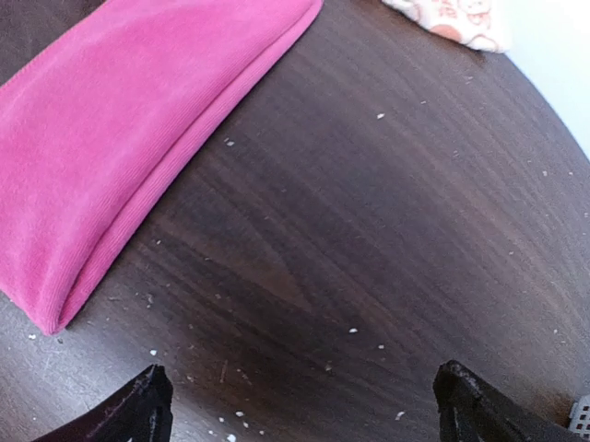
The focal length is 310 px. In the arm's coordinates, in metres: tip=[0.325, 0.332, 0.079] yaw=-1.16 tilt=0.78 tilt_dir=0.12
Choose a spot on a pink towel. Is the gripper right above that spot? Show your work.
Pink towel: at (109, 112)
Going straight down, the gripper lands at: (270, 361)
Error right in the image ~ -0.102 m
Error up in the image ~ 0.129 m
Image right, in the arm's axes = (cos(yaw), sin(yaw)) = (cos(-1.16), sin(-1.16)) = (0.399, -0.917)
Image up, in the arm's axes = (-sin(yaw), cos(yaw)) = (0.917, 0.399)
Move = error right * image right + error up * image up = -0.102 * (0.399, -0.917) + 0.129 * (0.917, 0.399) = (0.078, 0.145) m
New position = tip + move = (0.325, 0.332) + (0.078, 0.145) = (0.403, 0.477) m
Distance to move = sqrt(0.078**2 + 0.145**2) = 0.165 m
Lined up (within 0.02 m)? 0.165 >= 0.02, so no
